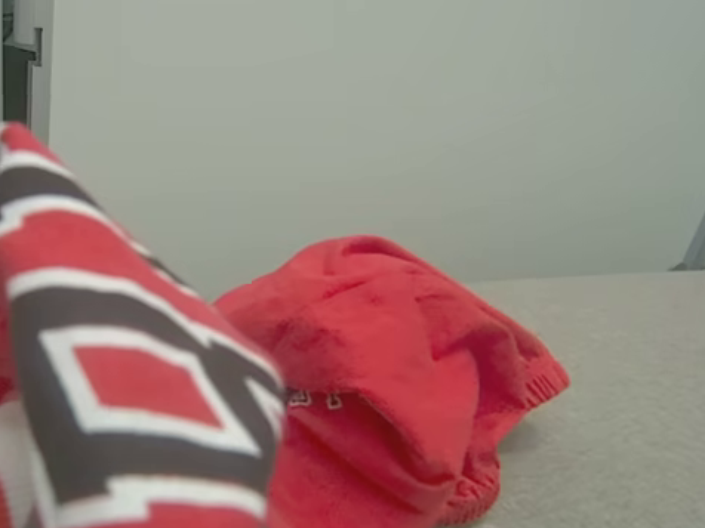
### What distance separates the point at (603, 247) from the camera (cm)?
roughly 122.0 centimetres

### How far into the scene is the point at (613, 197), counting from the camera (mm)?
roughly 1176 millimetres

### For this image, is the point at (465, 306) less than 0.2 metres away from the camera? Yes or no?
no

